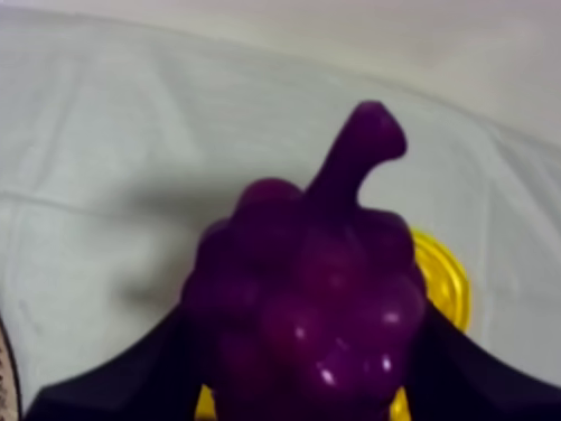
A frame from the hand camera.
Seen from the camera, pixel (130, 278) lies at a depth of 14 inches.
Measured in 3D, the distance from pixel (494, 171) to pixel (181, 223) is 13 inches.
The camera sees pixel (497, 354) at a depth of 15 inches.
